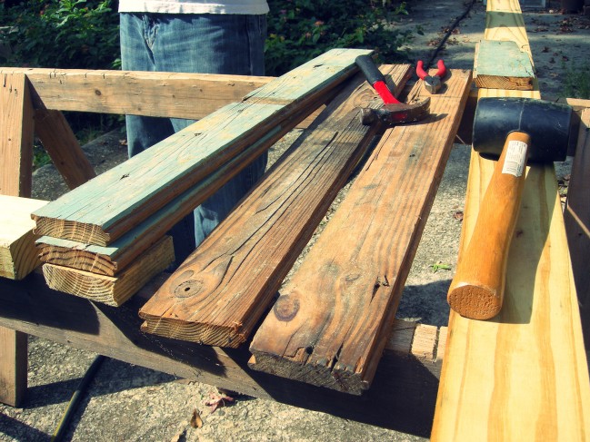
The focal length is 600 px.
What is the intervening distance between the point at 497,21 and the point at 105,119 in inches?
165

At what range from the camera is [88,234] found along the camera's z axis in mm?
1180

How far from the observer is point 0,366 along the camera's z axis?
8.60ft

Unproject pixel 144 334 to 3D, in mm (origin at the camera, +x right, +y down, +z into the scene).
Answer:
(-320, 241, 1273)

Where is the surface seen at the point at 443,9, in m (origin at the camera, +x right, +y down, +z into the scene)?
(2.89, -4.13, 11.71)

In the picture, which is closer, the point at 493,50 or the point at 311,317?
the point at 311,317

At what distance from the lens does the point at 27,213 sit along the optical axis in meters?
1.47

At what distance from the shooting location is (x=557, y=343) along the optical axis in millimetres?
977

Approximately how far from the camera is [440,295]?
336 centimetres

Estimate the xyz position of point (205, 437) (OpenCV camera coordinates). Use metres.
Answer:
(-0.38, 0.92, 2.54)

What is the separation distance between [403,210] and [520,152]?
1.37ft

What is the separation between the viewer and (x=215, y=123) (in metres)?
1.79

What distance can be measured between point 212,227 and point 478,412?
76.9 inches

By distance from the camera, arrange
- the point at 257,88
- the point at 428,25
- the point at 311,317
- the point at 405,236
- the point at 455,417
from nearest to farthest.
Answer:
the point at 455,417 → the point at 311,317 → the point at 405,236 → the point at 257,88 → the point at 428,25

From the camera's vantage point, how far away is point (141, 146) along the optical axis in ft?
9.04

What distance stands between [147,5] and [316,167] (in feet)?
3.79

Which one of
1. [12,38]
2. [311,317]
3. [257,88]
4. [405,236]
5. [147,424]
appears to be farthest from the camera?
[12,38]

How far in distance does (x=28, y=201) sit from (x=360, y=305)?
3.12 feet

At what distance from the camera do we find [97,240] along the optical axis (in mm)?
1182

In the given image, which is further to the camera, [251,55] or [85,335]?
[251,55]

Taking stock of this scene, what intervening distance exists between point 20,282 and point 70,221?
1.06 ft

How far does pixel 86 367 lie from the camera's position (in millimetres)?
2979

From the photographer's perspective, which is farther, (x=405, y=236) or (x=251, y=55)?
(x=251, y=55)
